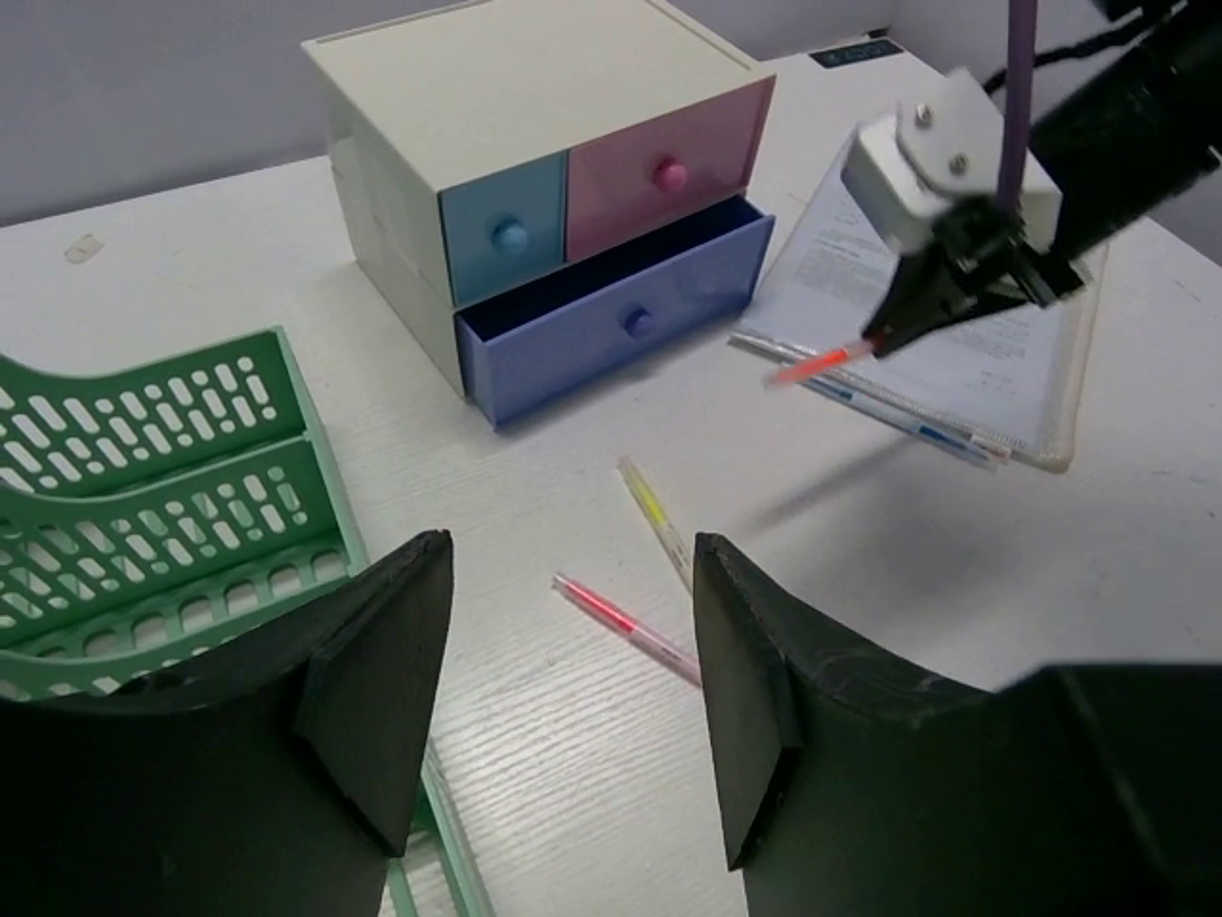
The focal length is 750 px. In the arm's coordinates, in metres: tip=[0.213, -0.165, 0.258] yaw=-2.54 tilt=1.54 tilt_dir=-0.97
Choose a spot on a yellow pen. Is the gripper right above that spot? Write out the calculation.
Yellow pen: at (638, 488)
Spot straight below the gripper: (545, 827)
Gap right in the image ≈ 0.047 m
Gap up in the image ≈ 0.190 m
Image right, in the arm's axes = (cos(yaw), sin(yaw)) = (cos(-2.54), sin(-2.54)) = (-0.824, -0.566)
Image up, in the arm's axes = (-sin(yaw), cos(yaw)) = (0.566, -0.824)
Move = gap right × image right + gap up × image up = 0.047 × (-0.824, -0.566) + 0.190 × (0.566, -0.824) = (0.069, -0.183) m
Goal = tip + move = (0.213, -0.165) + (0.069, -0.183) = (0.282, -0.348) m
Distance to move = √(0.069² + (-0.183)²) = 0.196 m
Lined up (within 0.02 m)? 0.196 ≥ 0.02, so no
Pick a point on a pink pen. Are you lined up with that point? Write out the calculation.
Pink pen: at (583, 597)
Spot straight below the gripper: (545, 827)
Gap right in the image ≈ 0.015 m
Gap up in the image ≈ 0.115 m
Image right, in the arm's axes = (cos(yaw), sin(yaw)) = (cos(-2.54), sin(-2.54)) = (-0.824, -0.566)
Image up, in the arm's axes = (-sin(yaw), cos(yaw)) = (0.566, -0.824)
Move = gap right × image right + gap up × image up = 0.015 × (-0.824, -0.566) + 0.115 × (0.566, -0.824) = (0.053, -0.103) m
Goal = tip + move = (0.213, -0.165) + (0.053, -0.103) = (0.266, -0.268) m
Distance to move = √(0.053² + (-0.103)²) = 0.116 m
Lined up (within 0.02 m)? 0.116 ≥ 0.02, so no
